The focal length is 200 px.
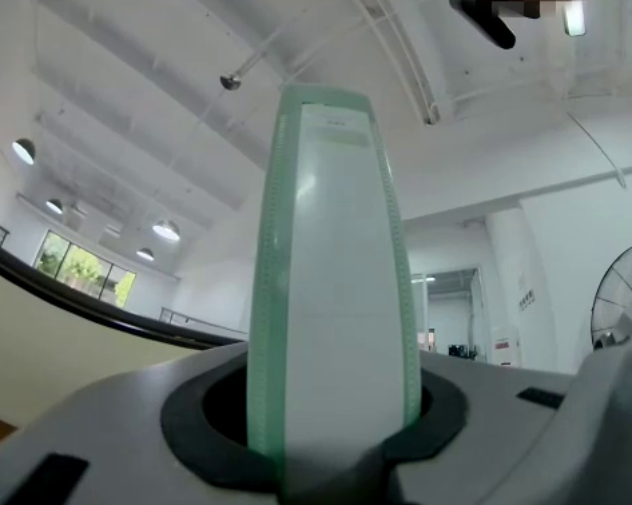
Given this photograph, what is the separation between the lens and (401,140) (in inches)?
82.25

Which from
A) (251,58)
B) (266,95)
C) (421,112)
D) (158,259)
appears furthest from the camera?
(158,259)

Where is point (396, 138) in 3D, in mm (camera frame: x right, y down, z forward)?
(989, -1392, 2155)

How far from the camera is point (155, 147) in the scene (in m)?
2.829

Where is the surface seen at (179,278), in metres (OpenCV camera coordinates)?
(-4.195, 0.851, 5.525)

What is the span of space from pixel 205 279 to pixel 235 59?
4222mm

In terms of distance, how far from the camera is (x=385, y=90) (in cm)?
183.0

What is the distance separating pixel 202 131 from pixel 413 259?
13.670 ft

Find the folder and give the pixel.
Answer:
(334, 301)

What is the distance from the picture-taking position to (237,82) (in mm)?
1333

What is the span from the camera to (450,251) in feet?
10.107

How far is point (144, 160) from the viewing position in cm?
297.2

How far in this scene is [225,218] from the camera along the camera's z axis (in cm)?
448.8

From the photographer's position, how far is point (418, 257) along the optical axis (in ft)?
11.159

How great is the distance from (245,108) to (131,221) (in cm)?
489.2

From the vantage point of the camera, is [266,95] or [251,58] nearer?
[251,58]

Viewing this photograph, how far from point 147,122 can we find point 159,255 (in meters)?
4.481
